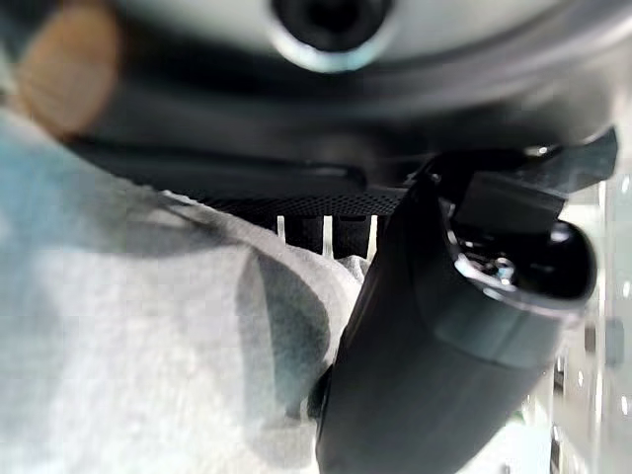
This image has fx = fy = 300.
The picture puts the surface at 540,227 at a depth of 6.7 cm.
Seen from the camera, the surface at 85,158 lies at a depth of 6.4 cm.
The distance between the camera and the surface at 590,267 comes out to 6.3 cm.
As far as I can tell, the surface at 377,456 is 7.9 cm from the camera.
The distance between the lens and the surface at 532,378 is 6.5 cm.
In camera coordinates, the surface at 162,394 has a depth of 6.2 cm.
